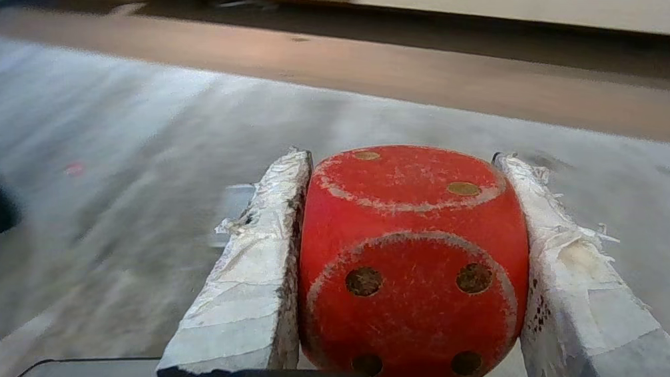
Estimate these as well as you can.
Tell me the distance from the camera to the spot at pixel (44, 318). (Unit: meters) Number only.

0.91

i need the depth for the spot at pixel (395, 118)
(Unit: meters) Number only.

1.21

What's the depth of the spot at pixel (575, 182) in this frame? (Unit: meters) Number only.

0.97

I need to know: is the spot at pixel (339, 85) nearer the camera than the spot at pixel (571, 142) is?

No.

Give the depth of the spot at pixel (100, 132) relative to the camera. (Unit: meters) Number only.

1.32

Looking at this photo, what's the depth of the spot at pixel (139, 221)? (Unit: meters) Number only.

1.06

